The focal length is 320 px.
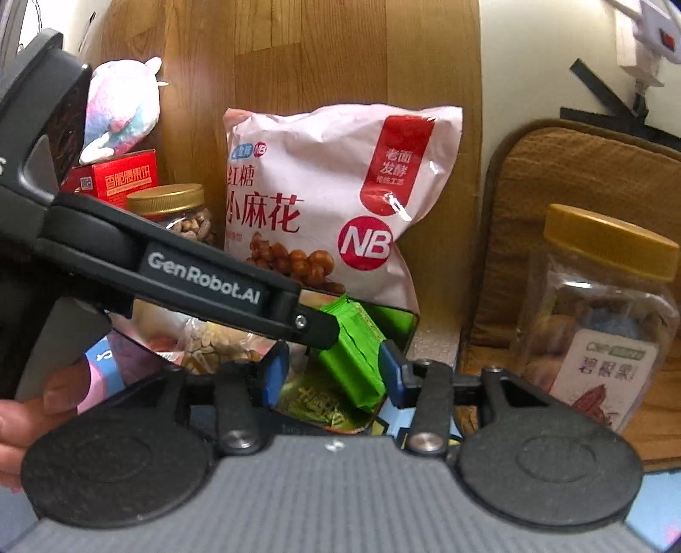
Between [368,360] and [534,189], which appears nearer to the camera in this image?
[368,360]

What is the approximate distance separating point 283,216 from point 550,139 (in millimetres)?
239

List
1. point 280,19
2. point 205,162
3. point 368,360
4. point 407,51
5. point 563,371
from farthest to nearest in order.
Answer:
point 205,162 → point 280,19 → point 407,51 → point 368,360 → point 563,371

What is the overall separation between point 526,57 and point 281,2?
251mm

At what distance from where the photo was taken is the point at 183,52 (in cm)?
31.6

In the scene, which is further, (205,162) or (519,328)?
(205,162)

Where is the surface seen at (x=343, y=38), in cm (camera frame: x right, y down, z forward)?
(1.0, -22.5, 24.3)

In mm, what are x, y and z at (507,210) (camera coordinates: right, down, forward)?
(151, -54, 240)

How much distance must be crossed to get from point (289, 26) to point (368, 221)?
22.9cm

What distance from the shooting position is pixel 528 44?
18.5cm

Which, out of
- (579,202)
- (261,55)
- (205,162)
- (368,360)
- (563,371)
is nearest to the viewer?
(563,371)

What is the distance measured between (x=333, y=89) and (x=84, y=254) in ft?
0.90

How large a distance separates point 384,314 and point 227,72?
0.32 m

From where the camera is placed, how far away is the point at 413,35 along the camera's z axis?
0.22 m

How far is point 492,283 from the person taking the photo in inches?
10.56

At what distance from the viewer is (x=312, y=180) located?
0.839ft

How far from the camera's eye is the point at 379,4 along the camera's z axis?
0.21 meters

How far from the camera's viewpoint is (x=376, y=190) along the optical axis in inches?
9.78

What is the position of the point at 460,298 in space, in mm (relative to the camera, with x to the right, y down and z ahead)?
(125, 25, 291)

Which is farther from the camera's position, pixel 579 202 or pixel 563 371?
pixel 579 202

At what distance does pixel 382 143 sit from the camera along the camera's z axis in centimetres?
24.5

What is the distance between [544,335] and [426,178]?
159 millimetres

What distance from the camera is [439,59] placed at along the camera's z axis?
22.2 cm
